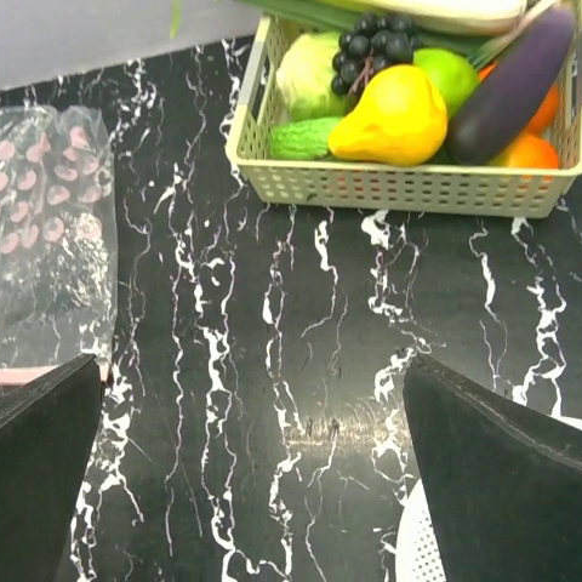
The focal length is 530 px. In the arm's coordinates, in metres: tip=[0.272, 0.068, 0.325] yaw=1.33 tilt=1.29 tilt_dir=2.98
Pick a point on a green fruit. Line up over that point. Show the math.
Green fruit: pixel (451, 73)
Spot straight below the gripper: (354, 465)
Error right in the image ≈ 0.113 m
Error up in the image ≈ 0.291 m
Image right, in the arm's axes = (cos(yaw), sin(yaw)) = (cos(1.33), sin(1.33)) = (0.238, 0.971)
Image up, in the arm's axes = (-sin(yaw), cos(yaw)) = (-0.971, 0.238)
Move = error right × image right + error up × image up = 0.113 × (0.238, 0.971) + 0.291 × (-0.971, 0.238) = (-0.256, 0.179) m
New position = tip + move = (0.272, 0.068) + (-0.256, 0.179) = (0.016, 0.247) m
Distance to move = √((-0.256)² + 0.179²) = 0.312 m
Lined up before the move (within 0.02 m)? 0.312 ≥ 0.02, so no
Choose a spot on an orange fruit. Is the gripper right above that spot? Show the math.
Orange fruit: pixel (530, 154)
Spot straight below the gripper: (354, 465)
Error right in the image ≈ 0.166 m
Error up in the image ≈ 0.228 m
Image right, in the arm's axes = (cos(yaw), sin(yaw)) = (cos(1.33), sin(1.33)) = (0.238, 0.971)
Image up, in the arm's axes = (-sin(yaw), cos(yaw)) = (-0.971, 0.238)
Move = error right × image right + error up × image up = 0.166 × (0.238, 0.971) + 0.228 × (-0.971, 0.238) = (-0.182, 0.215) m
New position = tip + move = (0.272, 0.068) + (-0.182, 0.215) = (0.090, 0.283) m
Distance to move = √((-0.182)² + 0.215²) = 0.282 m
Lined up (within 0.02 m)? 0.282 ≥ 0.02, so no
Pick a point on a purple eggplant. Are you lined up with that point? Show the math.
Purple eggplant: pixel (490, 120)
Spot straight below the gripper: (354, 465)
Error right in the image ≈ 0.130 m
Error up in the image ≈ 0.233 m
Image right, in the arm's axes = (cos(yaw), sin(yaw)) = (cos(1.33), sin(1.33)) = (0.238, 0.971)
Image up, in the arm's axes = (-sin(yaw), cos(yaw)) = (-0.971, 0.238)
Move = error right × image right + error up × image up = 0.130 × (0.238, 0.971) + 0.233 × (-0.971, 0.238) = (-0.195, 0.182) m
New position = tip + move = (0.272, 0.068) + (-0.195, 0.182) = (0.077, 0.250) m
Distance to move = √((-0.195)² + 0.182²) = 0.267 m
Lined up (within 0.02 m)? 0.267 ≥ 0.02, so no
